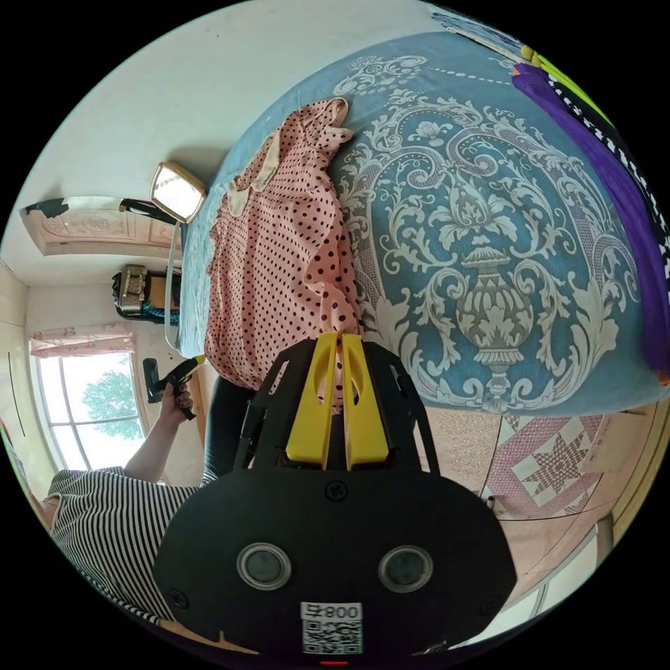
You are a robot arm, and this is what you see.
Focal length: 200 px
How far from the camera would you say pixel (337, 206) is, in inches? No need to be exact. 8
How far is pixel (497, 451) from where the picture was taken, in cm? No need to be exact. 47
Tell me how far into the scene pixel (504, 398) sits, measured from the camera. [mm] 128
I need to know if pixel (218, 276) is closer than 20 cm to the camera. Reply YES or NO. NO
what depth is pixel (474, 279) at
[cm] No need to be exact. 14
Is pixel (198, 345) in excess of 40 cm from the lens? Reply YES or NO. YES
